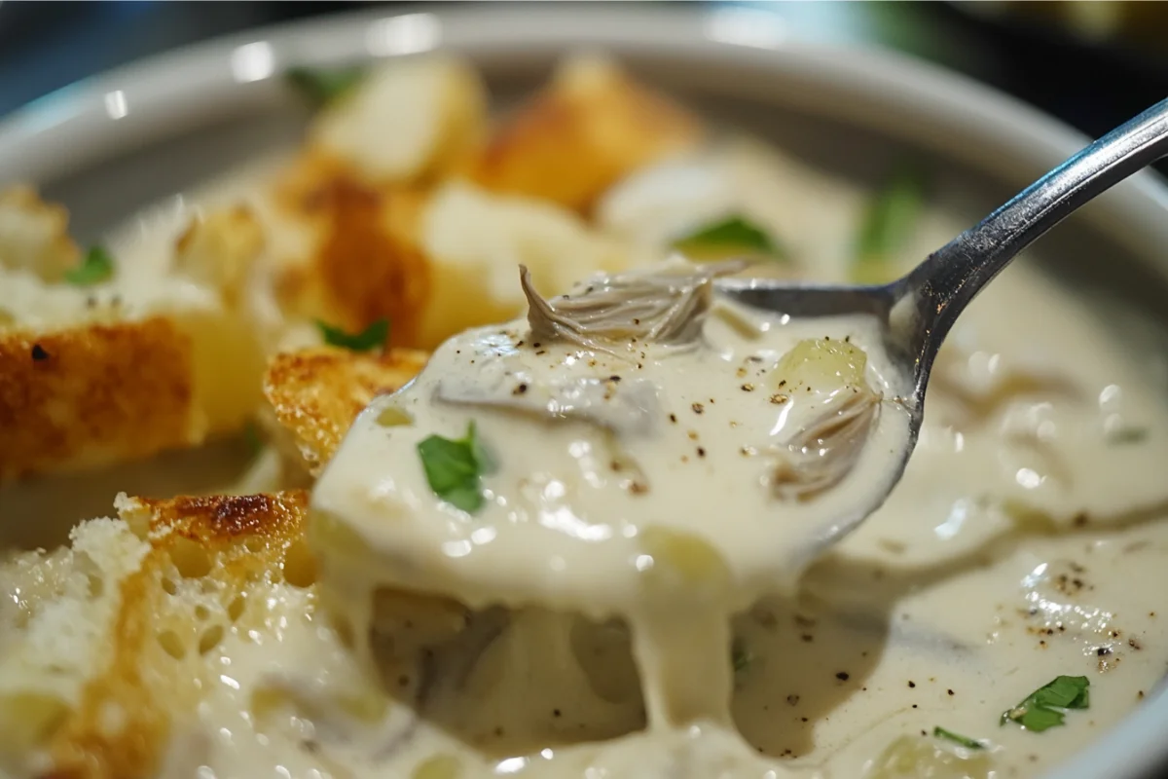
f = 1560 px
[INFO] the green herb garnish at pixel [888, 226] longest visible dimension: 17mm.
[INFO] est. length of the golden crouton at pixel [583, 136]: 31mm.
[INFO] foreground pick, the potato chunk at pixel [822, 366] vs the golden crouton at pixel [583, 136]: The potato chunk.
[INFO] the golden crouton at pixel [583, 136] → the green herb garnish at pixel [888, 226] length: 44mm.
